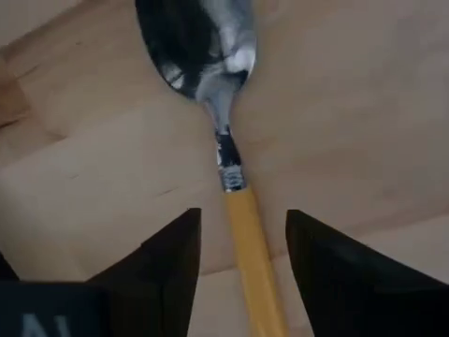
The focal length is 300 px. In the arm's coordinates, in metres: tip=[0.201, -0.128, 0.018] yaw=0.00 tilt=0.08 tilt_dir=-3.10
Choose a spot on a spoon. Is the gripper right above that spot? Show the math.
Spoon: at (197, 32)
Going straight down, the gripper lands at: (247, 193)
Offset right in the image ≈ -0.020 m
Offset up in the image ≈ 0.066 m
Image right, in the arm's axes = (cos(yaw), sin(yaw)) = (cos(0.00), sin(0.00)) = (1.000, 0.000)
Image up, in the arm's axes = (-sin(yaw), cos(yaw)) = (0.000, 1.000)
Move = offset right × image right + offset up × image up = -0.020 × (1.000, 0.000) + 0.066 × (0.000, 1.000) = (-0.020, 0.066) m
New position = tip + move = (0.201, -0.128) + (-0.020, 0.066) = (0.181, -0.062) m
Distance to move = √((-0.020)² + 0.066²) = 0.069 m
Lined up (within 0.02 m)? 0.069 ≥ 0.02, so no
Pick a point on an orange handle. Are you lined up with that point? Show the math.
Orange handle: at (265, 307)
Going straight down, the gripper lands at: (247, 193)
Offset right in the image ≈ 0.011 m
Offset up in the image ≈ -0.062 m
Image right, in the arm's axes = (cos(yaw), sin(yaw)) = (cos(0.00), sin(0.00)) = (1.000, 0.000)
Image up, in the arm's axes = (-sin(yaw), cos(yaw)) = (0.000, 1.000)
Move = offset right × image right + offset up × image up = 0.011 × (1.000, 0.000) + (-0.062) × (0.000, 1.000) = (0.011, -0.062) m
New position = tip + move = (0.201, -0.128) + (0.011, -0.062) = (0.212, -0.190) m
Distance to move = √(0.011² + (-0.062)²) = 0.063 m
Lined up (within 0.02 m)? 0.063 ≥ 0.02, so no
